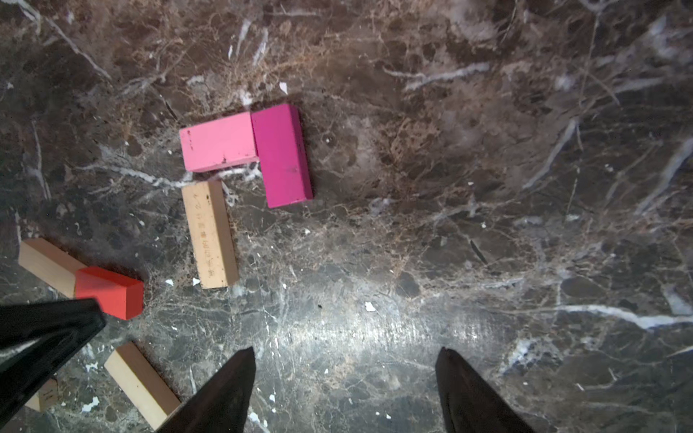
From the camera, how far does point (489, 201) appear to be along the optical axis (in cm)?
14.9

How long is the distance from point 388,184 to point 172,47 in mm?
195

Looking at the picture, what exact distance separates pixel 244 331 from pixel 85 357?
0.200m

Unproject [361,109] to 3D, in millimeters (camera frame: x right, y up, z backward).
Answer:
(12, 69, -160)

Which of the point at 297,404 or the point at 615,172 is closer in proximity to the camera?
the point at 615,172

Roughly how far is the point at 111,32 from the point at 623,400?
0.437 meters

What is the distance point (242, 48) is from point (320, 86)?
6.6cm

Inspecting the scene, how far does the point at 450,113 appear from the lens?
0.487 feet

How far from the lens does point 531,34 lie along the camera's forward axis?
0.442ft

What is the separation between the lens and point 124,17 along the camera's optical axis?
196 millimetres

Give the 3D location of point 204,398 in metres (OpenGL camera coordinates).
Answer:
(-0.039, -0.046, -0.068)

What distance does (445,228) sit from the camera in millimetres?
156

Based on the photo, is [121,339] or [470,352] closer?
[470,352]

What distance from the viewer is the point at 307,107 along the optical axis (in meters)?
0.169

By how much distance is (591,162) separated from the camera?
0.441 ft

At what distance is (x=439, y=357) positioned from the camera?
0.094 m

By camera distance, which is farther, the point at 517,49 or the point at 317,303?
the point at 317,303
